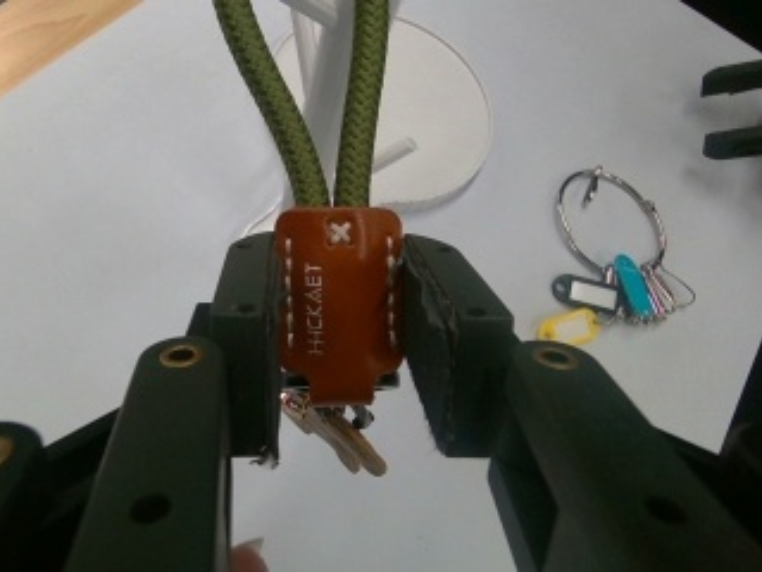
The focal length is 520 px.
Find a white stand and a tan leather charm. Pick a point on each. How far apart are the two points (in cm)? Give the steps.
White stand: at (434, 125), depth ~ 36.9 cm
Tan leather charm: at (336, 244), depth ~ 9.8 cm
Offset in the image plane ~ 13.7 cm
Depth offset = 36.9 - 9.8 = 27.1 cm
Distance = sqrt(offset in the image plane**2 + depth offset**2) = sqrt(13.7**2 + 27.1**2) = 30.4 cm
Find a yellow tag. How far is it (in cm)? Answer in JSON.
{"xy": [572, 327], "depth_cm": 33.8}
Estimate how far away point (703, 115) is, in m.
0.438
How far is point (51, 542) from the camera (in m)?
0.062
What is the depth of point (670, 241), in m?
0.384
